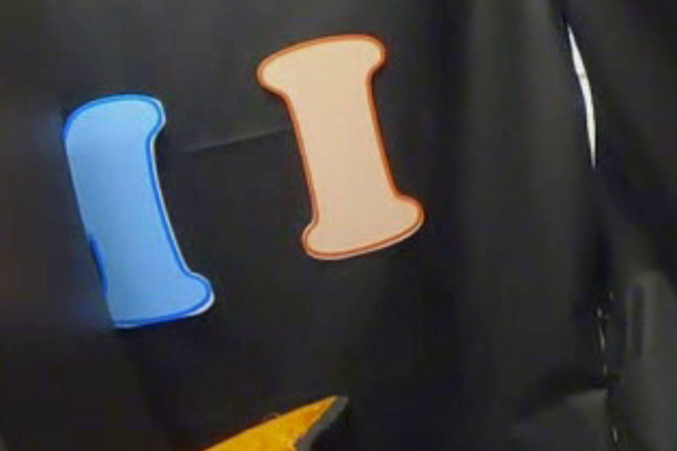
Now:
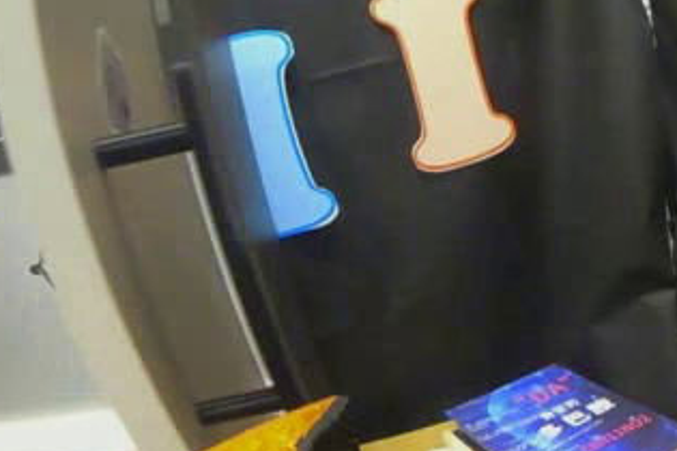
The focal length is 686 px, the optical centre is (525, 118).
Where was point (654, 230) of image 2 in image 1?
[582, 326]
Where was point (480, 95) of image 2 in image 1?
[383, 174]
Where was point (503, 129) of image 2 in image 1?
[409, 213]
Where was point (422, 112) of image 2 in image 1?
[314, 192]
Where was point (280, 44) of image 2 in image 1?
[149, 111]
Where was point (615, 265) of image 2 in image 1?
[538, 362]
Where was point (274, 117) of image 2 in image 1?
[139, 193]
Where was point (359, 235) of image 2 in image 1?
[238, 324]
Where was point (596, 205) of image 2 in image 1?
[515, 295]
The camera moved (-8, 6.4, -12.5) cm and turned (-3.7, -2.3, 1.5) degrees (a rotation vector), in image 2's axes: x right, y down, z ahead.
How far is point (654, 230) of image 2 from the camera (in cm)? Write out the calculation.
Match in image 1: (582, 326)
Lens distortion: too large to triangulate
Depth by eye ~ 104.1 cm
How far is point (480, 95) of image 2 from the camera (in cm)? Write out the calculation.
Match in image 1: (383, 174)
Lens distortion: too large to triangulate
Depth by eye ~ 101.5 cm
